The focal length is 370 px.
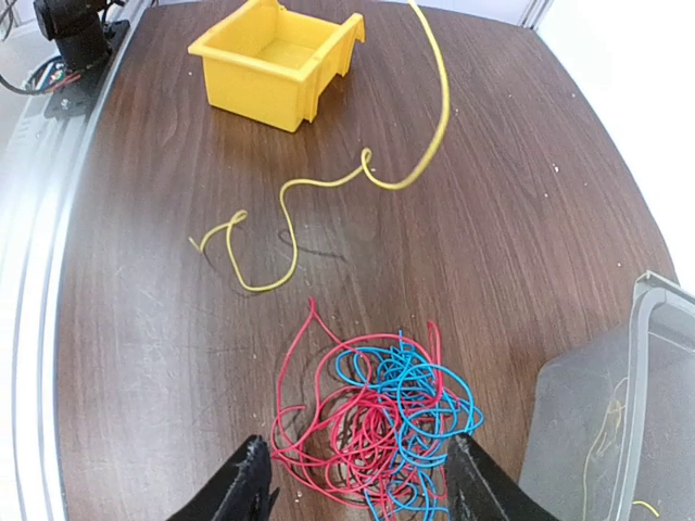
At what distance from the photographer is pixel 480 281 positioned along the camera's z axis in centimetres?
31.0

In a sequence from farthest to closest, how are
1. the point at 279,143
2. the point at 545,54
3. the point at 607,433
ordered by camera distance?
1. the point at 545,54
2. the point at 279,143
3. the point at 607,433

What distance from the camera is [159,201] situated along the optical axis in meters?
0.29

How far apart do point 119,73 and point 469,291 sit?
1.526ft

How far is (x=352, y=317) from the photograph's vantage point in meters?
0.28

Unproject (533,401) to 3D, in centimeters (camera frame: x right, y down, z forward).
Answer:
(15.3, 12.1, 27.1)

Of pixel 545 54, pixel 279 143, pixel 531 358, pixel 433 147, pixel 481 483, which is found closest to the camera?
pixel 481 483

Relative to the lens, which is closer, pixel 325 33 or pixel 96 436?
pixel 96 436

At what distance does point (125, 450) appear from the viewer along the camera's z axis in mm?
205

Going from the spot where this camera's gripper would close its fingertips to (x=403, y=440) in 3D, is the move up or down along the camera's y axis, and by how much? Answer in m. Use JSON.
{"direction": "down", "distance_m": 0.068}

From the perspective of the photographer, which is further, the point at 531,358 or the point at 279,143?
the point at 279,143

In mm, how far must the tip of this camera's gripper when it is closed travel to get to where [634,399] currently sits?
159

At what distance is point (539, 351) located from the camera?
0.29 metres

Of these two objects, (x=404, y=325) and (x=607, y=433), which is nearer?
(x=607, y=433)

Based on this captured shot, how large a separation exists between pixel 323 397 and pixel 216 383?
77 millimetres

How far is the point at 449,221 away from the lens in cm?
33.0

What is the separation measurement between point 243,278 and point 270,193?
3.19 inches

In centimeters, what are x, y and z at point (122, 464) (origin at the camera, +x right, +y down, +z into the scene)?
(-16.5, 14.8, 20.0)

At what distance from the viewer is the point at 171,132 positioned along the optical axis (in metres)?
0.32

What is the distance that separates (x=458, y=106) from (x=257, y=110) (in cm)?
23.6

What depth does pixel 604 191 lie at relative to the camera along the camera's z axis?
1.315 ft

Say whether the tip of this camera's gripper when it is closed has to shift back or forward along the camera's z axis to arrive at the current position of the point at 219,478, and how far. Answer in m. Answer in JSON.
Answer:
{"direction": "back", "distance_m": 0.025}

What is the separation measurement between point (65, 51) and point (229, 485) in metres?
0.49

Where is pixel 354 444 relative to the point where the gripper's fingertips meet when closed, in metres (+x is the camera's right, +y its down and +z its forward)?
(-0.001, 0.072, 0.136)

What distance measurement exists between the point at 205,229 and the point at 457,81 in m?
0.36

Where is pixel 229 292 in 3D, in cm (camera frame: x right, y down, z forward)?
(-9.4, 2.6, 27.0)

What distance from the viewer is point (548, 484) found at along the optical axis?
7.83 inches
